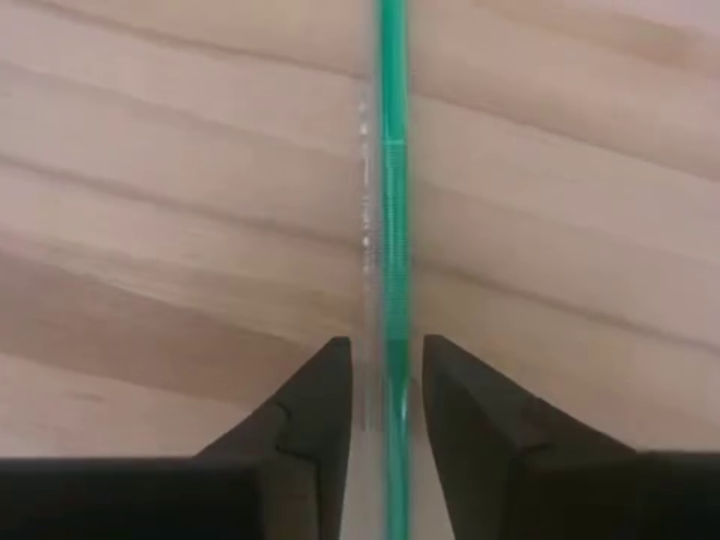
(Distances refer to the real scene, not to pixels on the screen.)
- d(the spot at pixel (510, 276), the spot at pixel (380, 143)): 4.5 cm.
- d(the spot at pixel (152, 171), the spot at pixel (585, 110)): 10.6 cm.
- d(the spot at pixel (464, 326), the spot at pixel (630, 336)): 4.0 cm.
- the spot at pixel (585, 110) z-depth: 11.4 cm.
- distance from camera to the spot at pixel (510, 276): 11.9 cm.
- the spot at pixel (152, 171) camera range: 12.1 cm.
